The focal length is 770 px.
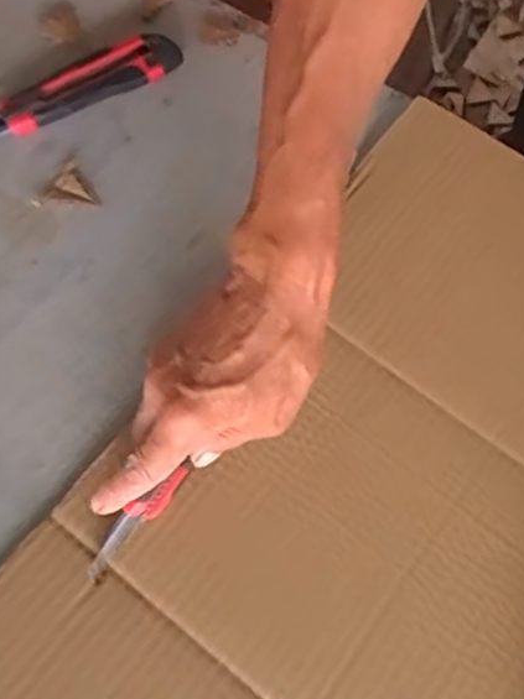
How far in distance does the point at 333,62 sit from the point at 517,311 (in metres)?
0.24

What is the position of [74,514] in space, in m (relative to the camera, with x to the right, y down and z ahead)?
(-0.108, 0.094, 0.458)

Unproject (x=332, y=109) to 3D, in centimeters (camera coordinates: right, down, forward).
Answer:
(3.4, -11.8, 37.0)

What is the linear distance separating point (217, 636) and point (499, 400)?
0.743ft

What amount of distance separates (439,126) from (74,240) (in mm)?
269

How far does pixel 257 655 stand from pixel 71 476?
0.15 metres

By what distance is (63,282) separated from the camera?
0.52 meters

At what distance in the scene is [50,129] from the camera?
56.2 cm

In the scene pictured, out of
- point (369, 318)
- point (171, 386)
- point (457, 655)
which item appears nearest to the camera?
point (171, 386)

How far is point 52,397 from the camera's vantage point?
0.49 m

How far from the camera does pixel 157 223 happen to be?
21.25 inches

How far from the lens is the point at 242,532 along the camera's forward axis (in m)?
0.46

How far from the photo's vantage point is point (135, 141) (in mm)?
566

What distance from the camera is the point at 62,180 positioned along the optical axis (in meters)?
0.54

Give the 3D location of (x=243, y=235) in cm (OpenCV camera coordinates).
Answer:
(-0.9, -5.9, 39.2)

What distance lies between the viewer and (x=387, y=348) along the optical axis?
0.50 meters

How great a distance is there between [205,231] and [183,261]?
1.06 inches

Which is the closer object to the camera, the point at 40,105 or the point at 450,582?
the point at 450,582

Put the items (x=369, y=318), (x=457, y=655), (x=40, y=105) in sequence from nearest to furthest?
(x=457, y=655) < (x=369, y=318) < (x=40, y=105)

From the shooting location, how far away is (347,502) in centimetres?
46.5

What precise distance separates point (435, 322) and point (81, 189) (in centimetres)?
26.4

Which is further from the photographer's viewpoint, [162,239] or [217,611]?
[162,239]

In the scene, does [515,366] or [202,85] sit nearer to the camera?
[515,366]
